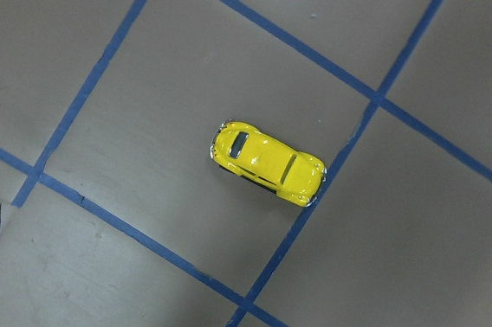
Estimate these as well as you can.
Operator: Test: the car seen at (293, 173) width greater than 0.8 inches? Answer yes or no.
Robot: yes
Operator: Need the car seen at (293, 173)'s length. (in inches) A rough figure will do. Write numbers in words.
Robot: four inches
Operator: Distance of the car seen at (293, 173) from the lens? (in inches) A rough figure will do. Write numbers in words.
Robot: fourteen inches
